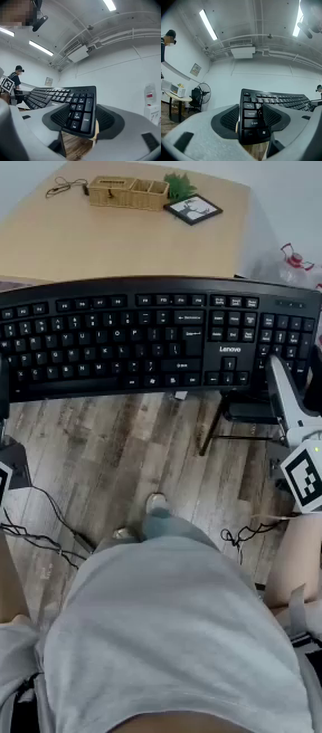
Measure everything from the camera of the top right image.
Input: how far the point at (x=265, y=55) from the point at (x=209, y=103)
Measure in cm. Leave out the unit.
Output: 296.1
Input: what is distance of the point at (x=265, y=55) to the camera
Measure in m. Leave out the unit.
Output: 1.506
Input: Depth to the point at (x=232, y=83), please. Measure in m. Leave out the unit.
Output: 1.812
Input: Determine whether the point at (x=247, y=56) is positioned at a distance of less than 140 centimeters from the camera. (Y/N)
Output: N
